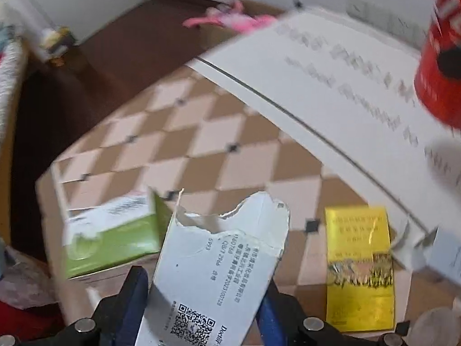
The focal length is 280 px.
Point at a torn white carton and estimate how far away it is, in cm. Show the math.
Position in the image: (218, 277)
Edges: (155, 270), (256, 314)
Span in pixels = sqrt((256 - 155)**2 + (314 - 270)**2) = 110 px
Physical span ~ 4.1 cm
Distance = focal length * physical span / span in pixels = 280 * 4.1 / 110 = 10.4 cm
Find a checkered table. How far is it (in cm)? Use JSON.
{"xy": [241, 145], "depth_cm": 29.1}
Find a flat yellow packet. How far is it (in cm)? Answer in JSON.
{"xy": [360, 267], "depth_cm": 18.1}
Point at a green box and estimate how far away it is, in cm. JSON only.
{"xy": [110, 249], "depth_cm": 19.5}
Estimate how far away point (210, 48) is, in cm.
101.4
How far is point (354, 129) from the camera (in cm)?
25.2
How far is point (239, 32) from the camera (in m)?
0.88
